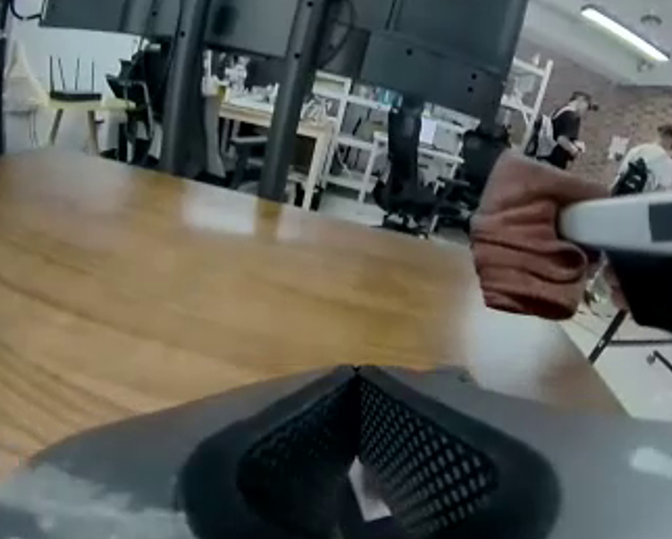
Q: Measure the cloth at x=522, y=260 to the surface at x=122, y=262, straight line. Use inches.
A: 13.8 in
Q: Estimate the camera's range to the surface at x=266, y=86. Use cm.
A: 230.6 cm
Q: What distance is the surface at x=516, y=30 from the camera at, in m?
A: 0.501 m
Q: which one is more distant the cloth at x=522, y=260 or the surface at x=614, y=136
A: the surface at x=614, y=136
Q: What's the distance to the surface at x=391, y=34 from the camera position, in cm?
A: 50.8 cm
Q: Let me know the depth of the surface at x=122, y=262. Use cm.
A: 29.4 cm
